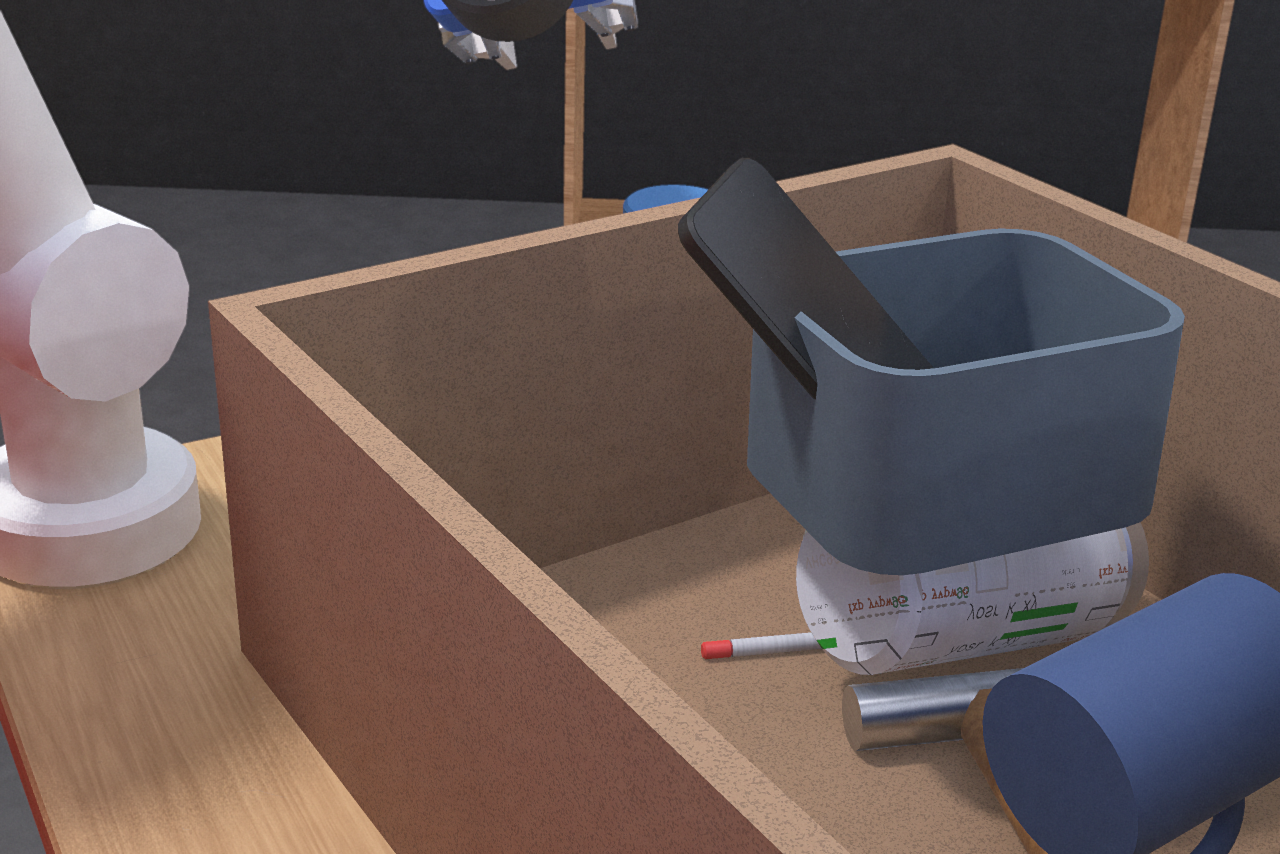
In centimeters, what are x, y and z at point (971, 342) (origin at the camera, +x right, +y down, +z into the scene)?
(14.6, -3.7, 75.2)

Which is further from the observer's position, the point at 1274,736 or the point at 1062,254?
the point at 1062,254

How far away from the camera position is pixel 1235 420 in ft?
2.472

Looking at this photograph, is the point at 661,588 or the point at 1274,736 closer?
the point at 1274,736

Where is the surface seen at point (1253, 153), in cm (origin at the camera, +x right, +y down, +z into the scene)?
(128.6, -57.3, 358.9)

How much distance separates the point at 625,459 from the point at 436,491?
0.903ft

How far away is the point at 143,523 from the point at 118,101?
9.897 ft

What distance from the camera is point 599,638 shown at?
19.15 inches

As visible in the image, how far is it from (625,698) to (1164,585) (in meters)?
0.432

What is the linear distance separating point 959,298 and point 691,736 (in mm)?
344

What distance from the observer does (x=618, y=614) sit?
790 millimetres

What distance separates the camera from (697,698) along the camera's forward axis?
73.7 cm

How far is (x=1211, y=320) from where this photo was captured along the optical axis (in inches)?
29.58

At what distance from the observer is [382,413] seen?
0.734 metres

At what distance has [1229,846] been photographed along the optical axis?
2.020 ft

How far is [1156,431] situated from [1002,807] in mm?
158

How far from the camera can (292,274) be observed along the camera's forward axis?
129.77 inches

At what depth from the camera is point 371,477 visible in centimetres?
57.8

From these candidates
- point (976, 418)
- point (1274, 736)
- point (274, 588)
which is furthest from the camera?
point (274, 588)

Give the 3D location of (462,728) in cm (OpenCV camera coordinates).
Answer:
(-5.8, 9.9, 56.3)

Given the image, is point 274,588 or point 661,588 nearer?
point 274,588

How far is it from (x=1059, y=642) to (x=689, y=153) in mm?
2941

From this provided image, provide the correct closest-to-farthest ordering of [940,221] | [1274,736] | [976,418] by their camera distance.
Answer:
[1274,736] < [976,418] < [940,221]
